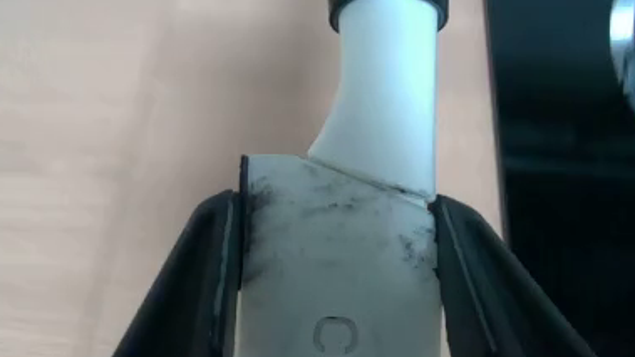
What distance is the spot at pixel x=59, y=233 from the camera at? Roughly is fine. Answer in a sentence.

Its depth is about 29 cm.

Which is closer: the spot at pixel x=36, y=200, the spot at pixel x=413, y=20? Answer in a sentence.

The spot at pixel x=413, y=20 is closest.

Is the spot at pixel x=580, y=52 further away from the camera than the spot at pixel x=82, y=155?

Yes

